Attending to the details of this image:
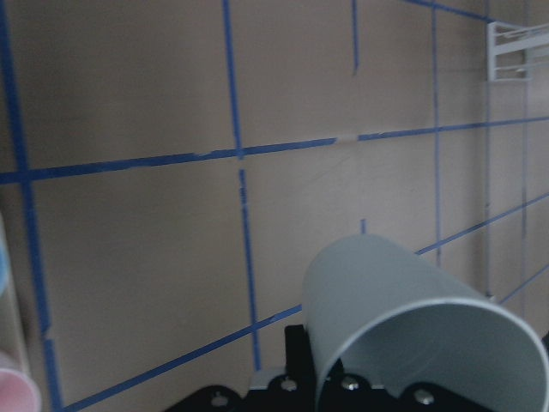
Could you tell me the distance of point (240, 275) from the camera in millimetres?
571

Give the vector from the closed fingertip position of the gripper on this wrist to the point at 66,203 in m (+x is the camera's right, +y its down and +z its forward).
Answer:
(-0.229, -0.060, 0.246)

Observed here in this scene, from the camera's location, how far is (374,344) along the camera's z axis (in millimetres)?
176

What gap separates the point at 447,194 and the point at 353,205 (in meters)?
0.316

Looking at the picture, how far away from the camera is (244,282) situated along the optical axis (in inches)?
22.58

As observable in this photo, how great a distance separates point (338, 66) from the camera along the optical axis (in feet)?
2.183

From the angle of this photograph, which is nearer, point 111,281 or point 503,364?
point 503,364

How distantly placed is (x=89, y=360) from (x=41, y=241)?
0.142 m

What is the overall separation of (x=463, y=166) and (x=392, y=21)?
0.405 m

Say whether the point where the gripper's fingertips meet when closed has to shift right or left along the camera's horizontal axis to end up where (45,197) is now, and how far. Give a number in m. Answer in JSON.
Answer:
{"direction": "left", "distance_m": 0.242}

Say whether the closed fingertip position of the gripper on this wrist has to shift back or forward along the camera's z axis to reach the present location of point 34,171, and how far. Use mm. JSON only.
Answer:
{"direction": "forward", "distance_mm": 220}

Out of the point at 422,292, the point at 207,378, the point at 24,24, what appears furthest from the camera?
the point at 207,378

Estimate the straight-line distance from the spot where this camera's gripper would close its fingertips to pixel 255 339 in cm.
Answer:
44.7

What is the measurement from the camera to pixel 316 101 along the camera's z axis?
25.39 inches

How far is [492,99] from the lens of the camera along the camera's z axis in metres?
1.034

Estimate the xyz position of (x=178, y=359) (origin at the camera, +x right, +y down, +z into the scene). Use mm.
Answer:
(-125, 193, 498)

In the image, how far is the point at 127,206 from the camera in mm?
452

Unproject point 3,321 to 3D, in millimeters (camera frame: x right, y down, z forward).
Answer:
(-259, 109, 372)

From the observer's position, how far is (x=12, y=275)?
0.375m

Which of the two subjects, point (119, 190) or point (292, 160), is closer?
point (119, 190)

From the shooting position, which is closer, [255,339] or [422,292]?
[422,292]

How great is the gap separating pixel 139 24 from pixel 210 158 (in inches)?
6.80

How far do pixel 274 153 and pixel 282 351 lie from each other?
1.014 ft

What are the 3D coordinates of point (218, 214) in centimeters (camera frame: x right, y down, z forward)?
(-8.3, 1.2, 54.9)

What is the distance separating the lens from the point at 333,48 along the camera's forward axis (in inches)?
25.83

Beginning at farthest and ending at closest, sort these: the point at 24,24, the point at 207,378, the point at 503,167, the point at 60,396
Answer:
the point at 503,167 → the point at 207,378 → the point at 60,396 → the point at 24,24

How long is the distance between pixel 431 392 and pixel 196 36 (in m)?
0.505
